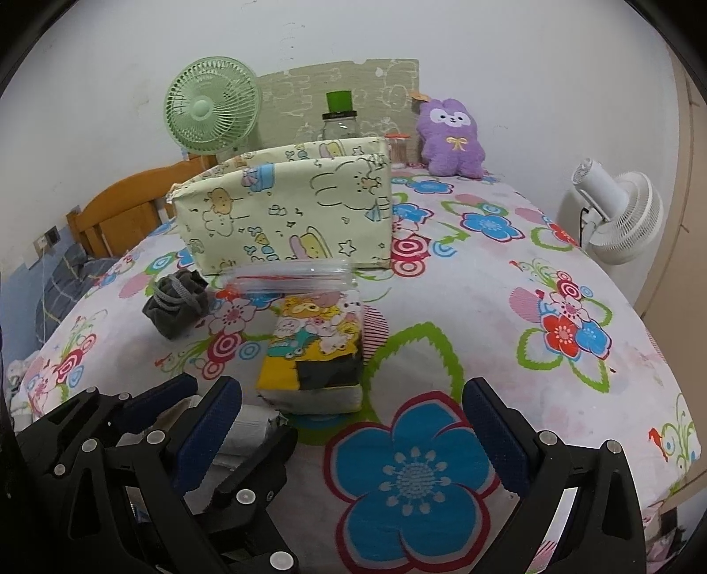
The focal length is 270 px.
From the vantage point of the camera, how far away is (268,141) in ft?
1.994

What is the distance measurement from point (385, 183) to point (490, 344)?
0.133 metres

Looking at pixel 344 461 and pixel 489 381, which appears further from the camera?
pixel 489 381

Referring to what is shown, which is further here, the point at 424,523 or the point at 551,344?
the point at 551,344

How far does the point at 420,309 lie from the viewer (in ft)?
0.623

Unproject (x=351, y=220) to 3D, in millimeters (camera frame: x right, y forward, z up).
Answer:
(0, 203, 63)

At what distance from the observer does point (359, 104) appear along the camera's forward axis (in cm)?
53.4

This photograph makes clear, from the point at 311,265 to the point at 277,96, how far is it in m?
0.617

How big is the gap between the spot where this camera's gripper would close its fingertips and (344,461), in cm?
4.2

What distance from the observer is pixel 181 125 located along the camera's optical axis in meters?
0.381

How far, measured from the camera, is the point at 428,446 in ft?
0.371

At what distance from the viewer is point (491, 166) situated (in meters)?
0.585

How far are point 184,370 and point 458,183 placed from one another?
504 mm

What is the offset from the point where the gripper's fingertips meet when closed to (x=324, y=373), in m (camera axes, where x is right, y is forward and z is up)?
(-0.014, -0.004, 0.003)

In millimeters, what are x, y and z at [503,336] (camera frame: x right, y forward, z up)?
(101, 161, -22)

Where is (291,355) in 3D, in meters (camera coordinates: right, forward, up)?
(-0.030, 0.136, -0.027)

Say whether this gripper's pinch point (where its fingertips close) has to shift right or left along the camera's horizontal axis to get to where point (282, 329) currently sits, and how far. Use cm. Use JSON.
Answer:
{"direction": "left", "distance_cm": 4.1}

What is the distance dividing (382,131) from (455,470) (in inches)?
27.05

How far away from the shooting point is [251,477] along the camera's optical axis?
0.079 meters

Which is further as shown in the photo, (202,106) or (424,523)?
(202,106)

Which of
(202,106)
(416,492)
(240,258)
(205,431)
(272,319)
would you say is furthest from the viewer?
(202,106)

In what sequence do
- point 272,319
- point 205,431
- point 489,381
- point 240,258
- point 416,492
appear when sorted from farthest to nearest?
1. point 240,258
2. point 272,319
3. point 489,381
4. point 416,492
5. point 205,431

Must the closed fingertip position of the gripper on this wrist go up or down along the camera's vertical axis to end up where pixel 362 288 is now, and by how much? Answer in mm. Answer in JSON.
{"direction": "up", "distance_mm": 47}

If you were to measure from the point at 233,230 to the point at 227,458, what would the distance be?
0.179 metres

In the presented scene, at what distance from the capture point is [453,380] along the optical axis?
141 millimetres

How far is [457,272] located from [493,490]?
17.4 centimetres

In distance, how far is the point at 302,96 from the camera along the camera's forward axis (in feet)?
1.726
